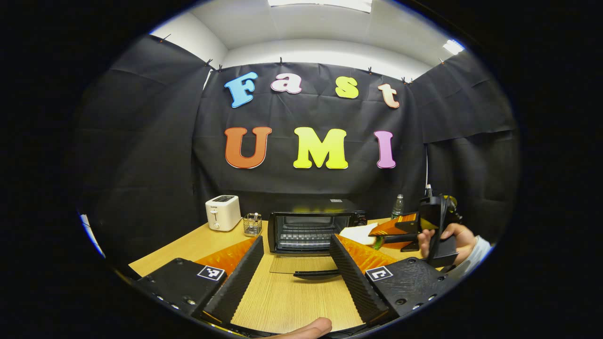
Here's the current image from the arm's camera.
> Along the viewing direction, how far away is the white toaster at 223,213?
54 centimeters
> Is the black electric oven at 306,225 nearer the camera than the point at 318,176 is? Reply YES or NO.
YES
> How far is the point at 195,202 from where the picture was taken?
77 centimeters
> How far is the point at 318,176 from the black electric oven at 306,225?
32 centimeters
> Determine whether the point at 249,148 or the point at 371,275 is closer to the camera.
the point at 371,275
